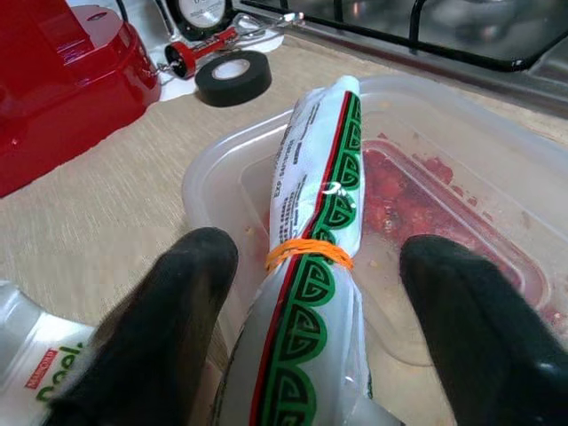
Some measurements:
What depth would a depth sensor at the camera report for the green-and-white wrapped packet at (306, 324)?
roughly 0.086 metres

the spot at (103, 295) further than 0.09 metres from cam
yes

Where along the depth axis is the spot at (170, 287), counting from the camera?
roughly 0.067 metres

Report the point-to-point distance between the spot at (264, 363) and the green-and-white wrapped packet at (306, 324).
roughly 0.013 metres

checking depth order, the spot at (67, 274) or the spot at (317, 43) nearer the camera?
the spot at (67, 274)

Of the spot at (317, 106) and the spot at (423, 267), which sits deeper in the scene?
the spot at (317, 106)

